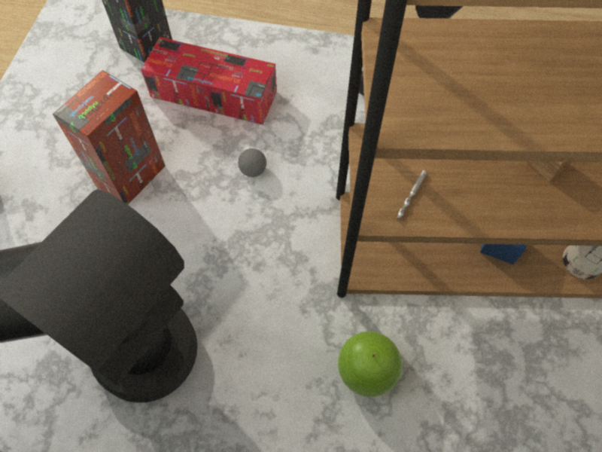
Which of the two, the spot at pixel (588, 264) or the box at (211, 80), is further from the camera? the box at (211, 80)
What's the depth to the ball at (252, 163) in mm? roughly 812 mm
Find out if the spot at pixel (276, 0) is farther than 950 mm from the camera yes
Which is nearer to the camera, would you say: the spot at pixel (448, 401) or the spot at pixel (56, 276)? the spot at pixel (56, 276)
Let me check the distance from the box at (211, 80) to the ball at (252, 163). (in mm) roughly 151 mm
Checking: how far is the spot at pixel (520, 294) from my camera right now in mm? roughly 752 mm
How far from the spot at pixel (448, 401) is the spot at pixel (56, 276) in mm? roughly 496 mm
